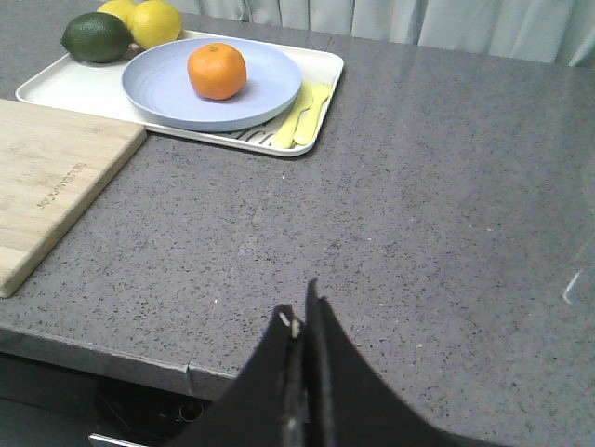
Question: Is the orange seen at column 218, row 74 less than 4 centimeters wide from edge to edge? Write 1 for yes and 0 for no.
Answer: 0

Question: Across the image, toward the tray seen at column 72, row 86, which way does the orange seen at column 218, row 74 need to go? Left or right?
Answer: left

Question: Camera directions only: what left/right, up/down and forward/back move takes the plate seen at column 155, row 83 to the tray seen at column 72, row 86? Report lengths in cm.
Answer: 10.5 to the left / 0.6 down / 0.8 back

